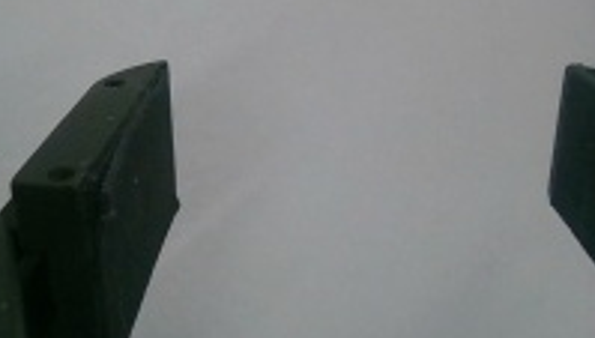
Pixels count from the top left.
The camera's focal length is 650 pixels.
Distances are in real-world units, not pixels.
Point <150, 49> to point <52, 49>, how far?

Approximately 2.6 cm.

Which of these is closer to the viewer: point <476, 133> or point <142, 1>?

Point <142, 1> is in front.

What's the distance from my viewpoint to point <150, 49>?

Depth: 17.9 cm.

